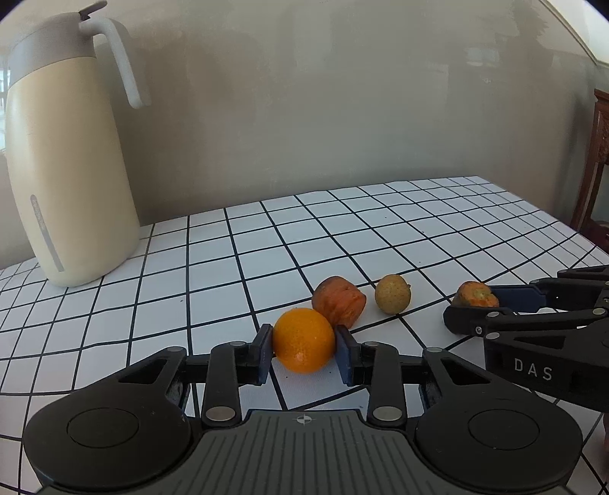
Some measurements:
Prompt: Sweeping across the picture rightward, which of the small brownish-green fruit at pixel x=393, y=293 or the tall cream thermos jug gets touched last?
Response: the small brownish-green fruit

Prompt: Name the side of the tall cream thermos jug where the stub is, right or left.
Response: right

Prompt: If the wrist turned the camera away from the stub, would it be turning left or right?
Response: left

